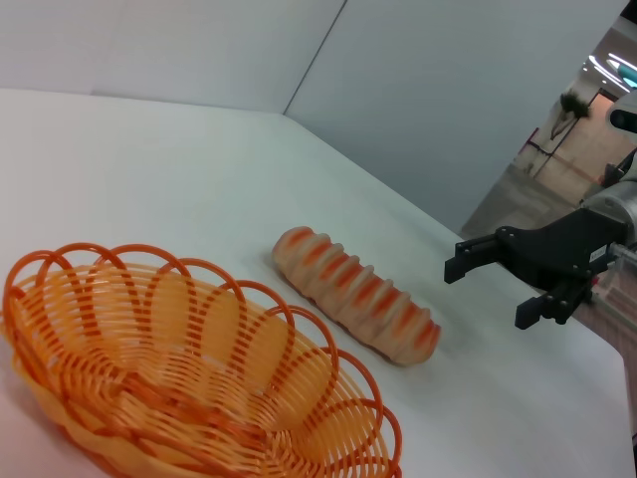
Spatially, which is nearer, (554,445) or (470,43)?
(554,445)

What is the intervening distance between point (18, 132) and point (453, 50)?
633 millimetres

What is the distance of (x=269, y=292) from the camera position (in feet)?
1.110

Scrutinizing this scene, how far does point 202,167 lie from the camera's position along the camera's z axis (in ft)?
1.831

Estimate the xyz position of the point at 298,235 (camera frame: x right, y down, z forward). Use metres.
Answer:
(-0.010, -0.005, 0.450)

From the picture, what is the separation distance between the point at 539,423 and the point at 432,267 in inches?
8.62

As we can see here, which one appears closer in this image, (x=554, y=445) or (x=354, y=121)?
(x=554, y=445)

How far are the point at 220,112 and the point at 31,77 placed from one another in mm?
270

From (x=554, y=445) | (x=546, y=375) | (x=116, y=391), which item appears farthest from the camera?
(x=546, y=375)

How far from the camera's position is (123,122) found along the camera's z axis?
21.86 inches

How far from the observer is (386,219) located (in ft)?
2.339

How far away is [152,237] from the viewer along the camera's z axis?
16.03 inches

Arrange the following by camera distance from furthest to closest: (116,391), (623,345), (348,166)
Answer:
(623,345) > (348,166) > (116,391)

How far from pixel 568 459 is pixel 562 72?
2.025 feet

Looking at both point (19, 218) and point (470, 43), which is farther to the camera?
point (470, 43)

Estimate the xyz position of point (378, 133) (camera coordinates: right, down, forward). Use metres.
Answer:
(0.103, -0.166, 0.933)

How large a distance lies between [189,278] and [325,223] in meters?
0.305

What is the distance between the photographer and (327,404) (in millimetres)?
299

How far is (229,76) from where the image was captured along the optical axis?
2.372ft

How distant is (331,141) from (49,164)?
22.60 inches

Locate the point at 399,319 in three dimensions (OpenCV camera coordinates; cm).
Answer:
(6.0, 5.3, 41.8)

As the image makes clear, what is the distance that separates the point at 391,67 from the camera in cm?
89.3

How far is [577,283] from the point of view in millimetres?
440
